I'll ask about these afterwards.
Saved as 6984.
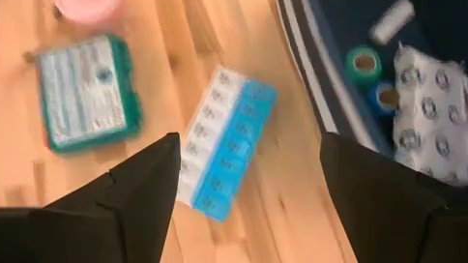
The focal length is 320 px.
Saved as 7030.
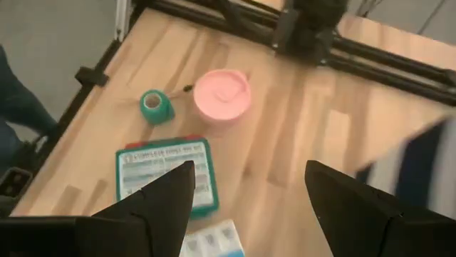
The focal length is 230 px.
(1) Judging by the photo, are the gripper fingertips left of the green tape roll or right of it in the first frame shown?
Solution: Left.
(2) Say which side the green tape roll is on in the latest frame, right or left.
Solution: Left.
